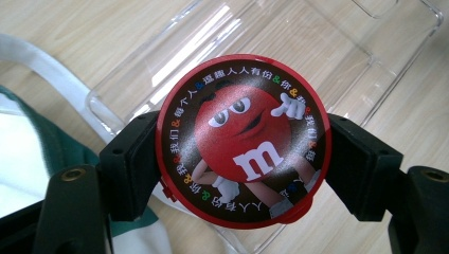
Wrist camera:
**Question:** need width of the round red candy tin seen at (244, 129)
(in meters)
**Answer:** 0.059 m.

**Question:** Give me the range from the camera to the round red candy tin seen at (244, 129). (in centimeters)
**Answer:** 7.6 cm.

